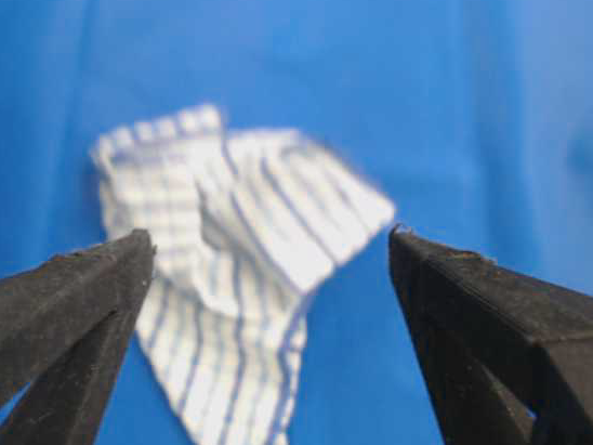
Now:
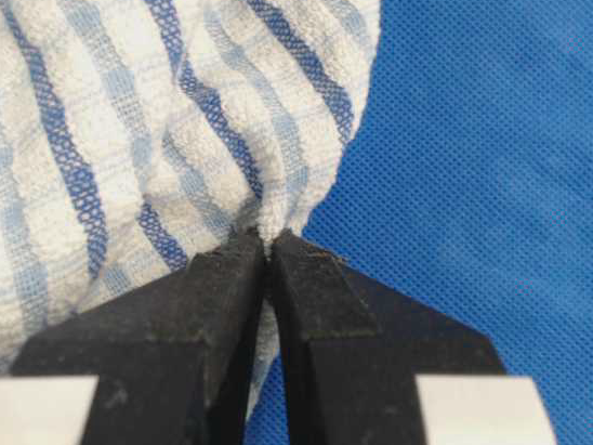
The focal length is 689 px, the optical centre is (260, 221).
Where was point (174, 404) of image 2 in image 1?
on the gripper
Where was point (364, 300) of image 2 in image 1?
on the gripper
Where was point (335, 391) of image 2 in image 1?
on the gripper
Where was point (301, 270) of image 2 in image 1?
on the gripper
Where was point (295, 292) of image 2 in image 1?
on the gripper
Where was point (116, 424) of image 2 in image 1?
on the gripper
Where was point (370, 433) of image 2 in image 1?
on the gripper
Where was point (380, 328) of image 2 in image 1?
on the gripper
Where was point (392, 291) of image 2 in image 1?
on the gripper
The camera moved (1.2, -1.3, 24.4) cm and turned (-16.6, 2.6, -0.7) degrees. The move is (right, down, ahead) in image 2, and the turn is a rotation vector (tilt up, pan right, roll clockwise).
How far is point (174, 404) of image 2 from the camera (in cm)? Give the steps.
Same point in image 1: it moves with the camera, so can't triangulate
Depth by eye ≈ 7.4 cm
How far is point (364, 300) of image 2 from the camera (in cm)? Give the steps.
Same point in image 1: it moves with the camera, so can't triangulate
Depth by eye ≈ 10.5 cm
